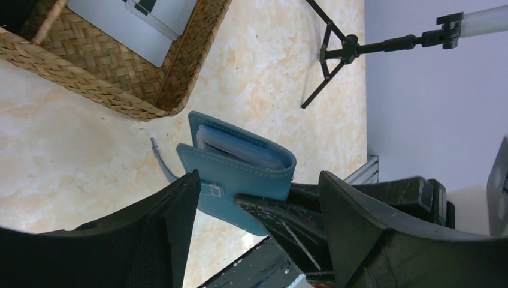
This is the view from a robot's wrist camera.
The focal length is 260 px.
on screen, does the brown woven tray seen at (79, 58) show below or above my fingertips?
Above
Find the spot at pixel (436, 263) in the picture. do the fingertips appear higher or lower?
Higher
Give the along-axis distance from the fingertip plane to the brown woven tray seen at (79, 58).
11.2 cm
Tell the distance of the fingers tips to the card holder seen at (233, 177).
3.2 cm
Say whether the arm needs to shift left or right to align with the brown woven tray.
Left
